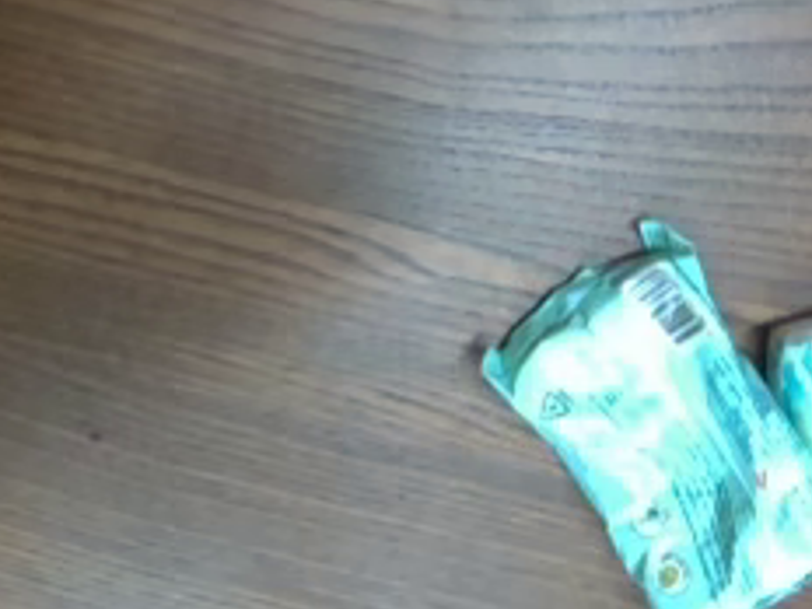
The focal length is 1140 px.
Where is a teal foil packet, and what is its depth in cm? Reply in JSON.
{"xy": [617, 365], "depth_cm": 35.7}
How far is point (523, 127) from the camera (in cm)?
37.0
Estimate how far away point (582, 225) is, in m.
0.374
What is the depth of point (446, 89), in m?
0.369
